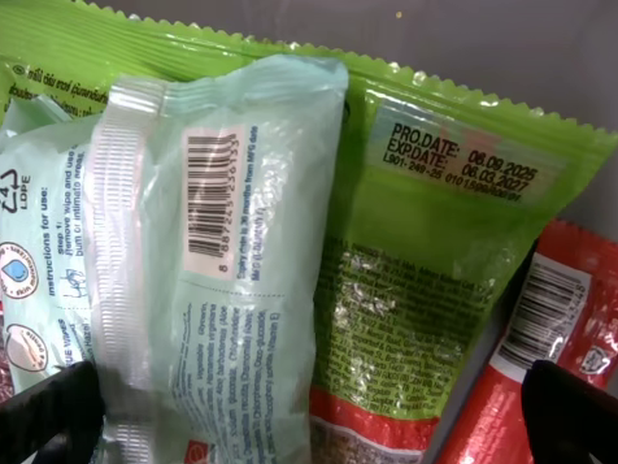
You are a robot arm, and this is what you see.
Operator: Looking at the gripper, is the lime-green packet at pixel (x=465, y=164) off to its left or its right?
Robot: Going by the photo, right.
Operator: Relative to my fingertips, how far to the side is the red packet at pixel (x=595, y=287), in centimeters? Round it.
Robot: Best guess: 7 cm right.
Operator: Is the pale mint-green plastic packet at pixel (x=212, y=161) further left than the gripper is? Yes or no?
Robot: Yes.
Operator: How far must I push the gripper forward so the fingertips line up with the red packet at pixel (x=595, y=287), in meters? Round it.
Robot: 0.02 m from the fingertips.
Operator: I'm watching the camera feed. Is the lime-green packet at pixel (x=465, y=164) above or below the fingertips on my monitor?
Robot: In the photo, the lime-green packet at pixel (x=465, y=164) is above the fingertips.
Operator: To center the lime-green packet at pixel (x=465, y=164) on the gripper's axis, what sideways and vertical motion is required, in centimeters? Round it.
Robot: The gripper should go 3 cm right and 5 cm up.
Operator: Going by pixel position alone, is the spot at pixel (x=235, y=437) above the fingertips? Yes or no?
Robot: No.
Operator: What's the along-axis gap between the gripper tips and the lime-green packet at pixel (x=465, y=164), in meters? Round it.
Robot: About 0.01 m, forward only.
